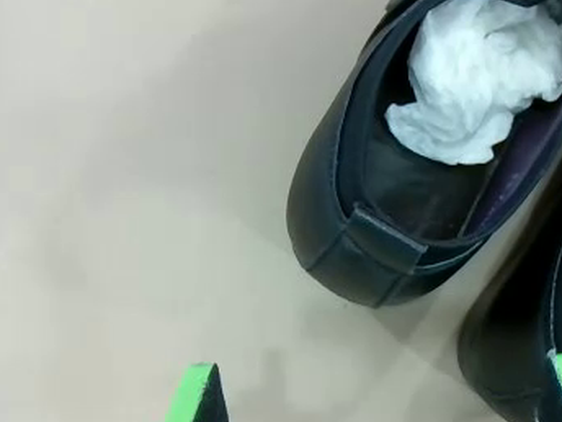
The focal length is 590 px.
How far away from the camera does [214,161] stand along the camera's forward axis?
266 mm

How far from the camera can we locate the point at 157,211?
0.262 metres

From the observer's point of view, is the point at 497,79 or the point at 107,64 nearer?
the point at 497,79

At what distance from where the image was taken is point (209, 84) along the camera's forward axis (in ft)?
0.888

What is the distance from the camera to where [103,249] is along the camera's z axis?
0.260m

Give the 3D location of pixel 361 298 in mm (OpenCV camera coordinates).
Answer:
(27, 30, 199)

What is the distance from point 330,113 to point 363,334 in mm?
105

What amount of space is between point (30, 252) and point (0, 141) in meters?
0.056

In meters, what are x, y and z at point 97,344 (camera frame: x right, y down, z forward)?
(-0.084, 0.059, 0.254)

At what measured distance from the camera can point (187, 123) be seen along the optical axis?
268 millimetres

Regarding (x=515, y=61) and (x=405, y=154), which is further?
(x=405, y=154)

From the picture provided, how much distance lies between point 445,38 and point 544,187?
0.328 feet

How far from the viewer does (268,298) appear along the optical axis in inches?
10.13

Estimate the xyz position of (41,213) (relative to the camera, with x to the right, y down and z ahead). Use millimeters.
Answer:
(-112, 1, 261)

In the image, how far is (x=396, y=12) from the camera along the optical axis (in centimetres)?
20.7

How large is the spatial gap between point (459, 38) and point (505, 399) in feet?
0.450

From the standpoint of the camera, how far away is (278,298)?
257mm

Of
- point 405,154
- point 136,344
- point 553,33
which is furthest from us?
point 136,344

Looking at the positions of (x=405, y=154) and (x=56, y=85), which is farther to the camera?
(x=56, y=85)

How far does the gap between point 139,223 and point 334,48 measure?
121mm

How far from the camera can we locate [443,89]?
217 mm

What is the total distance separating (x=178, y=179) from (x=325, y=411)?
12.2 centimetres

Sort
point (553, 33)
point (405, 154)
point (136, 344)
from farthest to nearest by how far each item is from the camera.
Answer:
point (136, 344), point (405, 154), point (553, 33)
